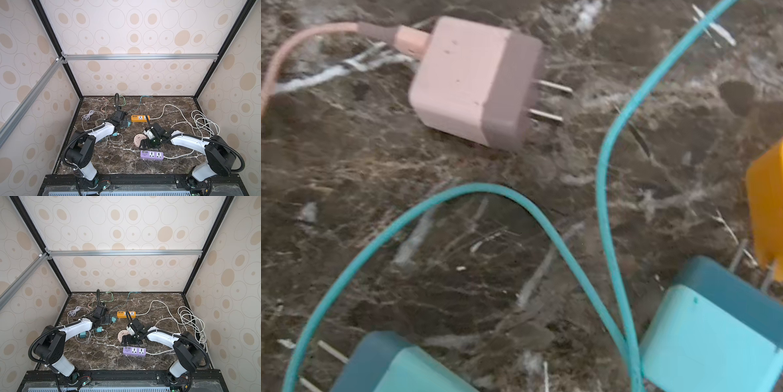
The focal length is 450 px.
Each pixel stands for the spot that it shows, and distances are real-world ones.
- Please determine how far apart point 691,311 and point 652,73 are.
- approx. 10.3cm
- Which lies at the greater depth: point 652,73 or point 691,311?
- point 652,73
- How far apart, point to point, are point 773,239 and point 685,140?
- approx. 5.3cm
